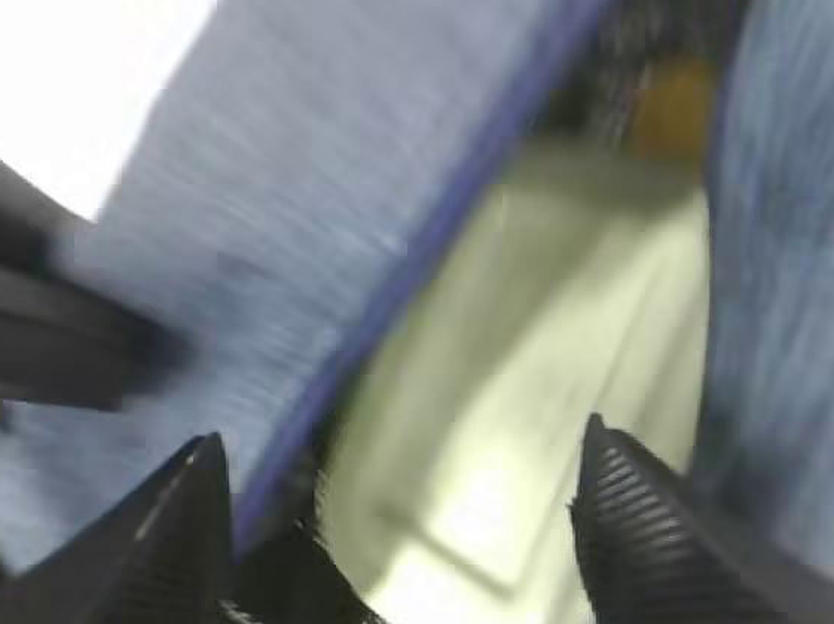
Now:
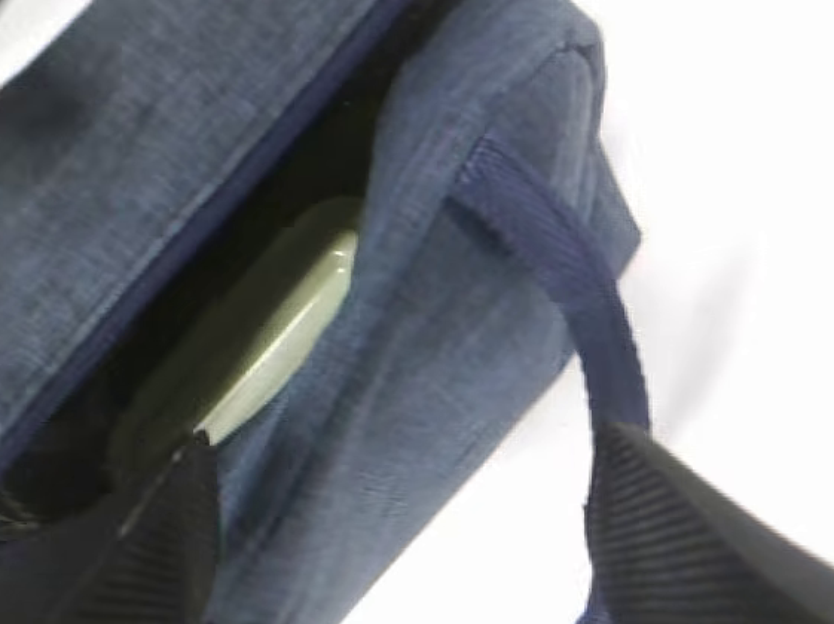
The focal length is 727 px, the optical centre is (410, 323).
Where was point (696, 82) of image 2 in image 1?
out of view
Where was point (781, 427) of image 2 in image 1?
out of view
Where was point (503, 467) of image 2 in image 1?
out of view
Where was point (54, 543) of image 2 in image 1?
on the gripper
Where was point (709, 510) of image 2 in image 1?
on the gripper
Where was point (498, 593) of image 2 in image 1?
out of view
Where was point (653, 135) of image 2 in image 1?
out of view
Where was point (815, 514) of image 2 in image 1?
out of view
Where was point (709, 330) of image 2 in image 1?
out of view
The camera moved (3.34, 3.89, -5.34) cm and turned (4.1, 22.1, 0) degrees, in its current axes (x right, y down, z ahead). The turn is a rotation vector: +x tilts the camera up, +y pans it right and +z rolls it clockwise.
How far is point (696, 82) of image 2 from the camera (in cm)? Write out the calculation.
Same point in image 1: out of view, so can't triangulate
Depth ≈ 34.4 cm
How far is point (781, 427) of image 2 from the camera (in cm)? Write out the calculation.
Same point in image 1: out of view, so can't triangulate
Depth ≈ 30.1 cm
